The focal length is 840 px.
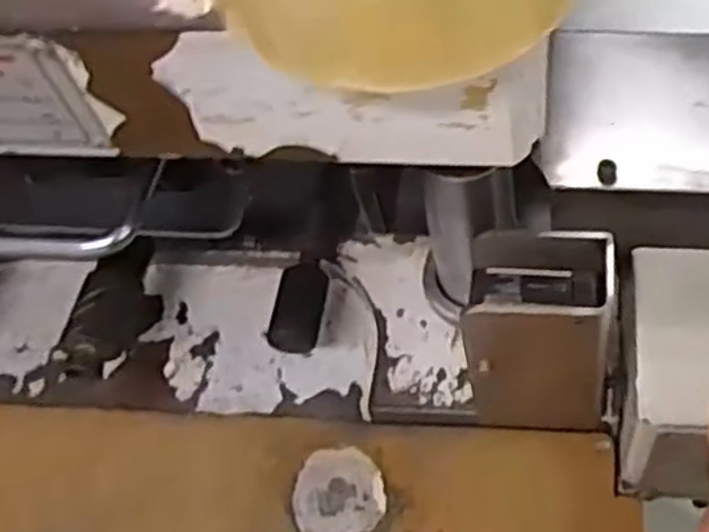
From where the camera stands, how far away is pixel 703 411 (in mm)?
322

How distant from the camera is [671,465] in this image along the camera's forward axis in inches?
15.60

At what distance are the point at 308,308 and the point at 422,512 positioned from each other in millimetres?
116

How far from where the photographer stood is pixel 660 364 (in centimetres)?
33.3

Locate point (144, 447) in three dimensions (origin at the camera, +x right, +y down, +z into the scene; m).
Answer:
(-0.103, 0.090, 0.486)

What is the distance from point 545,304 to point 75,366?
25.0 centimetres

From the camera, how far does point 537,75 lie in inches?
11.24

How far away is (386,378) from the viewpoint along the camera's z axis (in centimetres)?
45.4

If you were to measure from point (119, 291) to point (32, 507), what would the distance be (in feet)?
0.354

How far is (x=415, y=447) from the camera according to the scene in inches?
17.49

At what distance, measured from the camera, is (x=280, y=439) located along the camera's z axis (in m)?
0.471

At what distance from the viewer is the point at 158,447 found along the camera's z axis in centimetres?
48.4

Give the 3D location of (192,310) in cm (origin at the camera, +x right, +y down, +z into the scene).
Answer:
(-8.8, 2.2, 52.4)

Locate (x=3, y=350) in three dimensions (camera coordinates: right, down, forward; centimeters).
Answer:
(-18.9, 4.3, 53.4)

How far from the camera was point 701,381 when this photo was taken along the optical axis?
12.85 inches

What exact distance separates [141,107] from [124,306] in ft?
0.594
